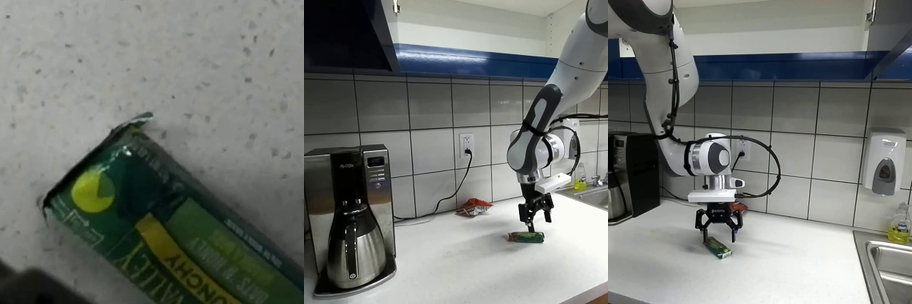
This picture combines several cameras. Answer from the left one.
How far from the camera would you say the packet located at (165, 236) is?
0.202 m.

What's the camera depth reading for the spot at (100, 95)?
0.215 m.

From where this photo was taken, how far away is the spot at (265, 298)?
0.210 m.

